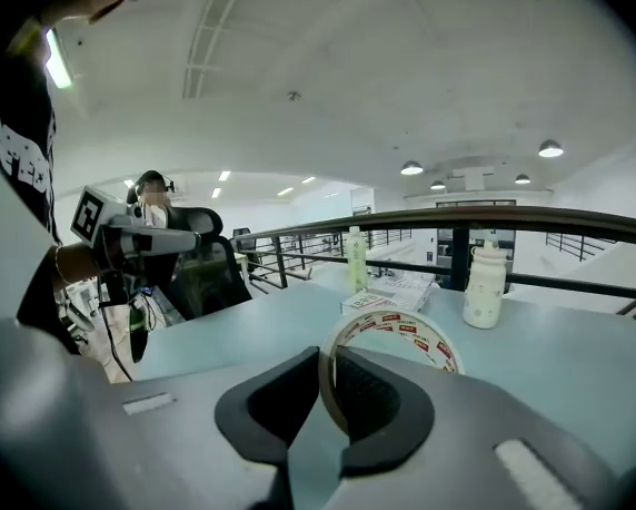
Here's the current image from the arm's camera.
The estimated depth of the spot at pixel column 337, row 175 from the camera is 409 centimetres.
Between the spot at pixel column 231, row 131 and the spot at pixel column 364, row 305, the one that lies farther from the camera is the spot at pixel column 231, row 131.
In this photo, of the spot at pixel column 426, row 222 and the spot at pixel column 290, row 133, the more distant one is the spot at pixel column 290, row 133.
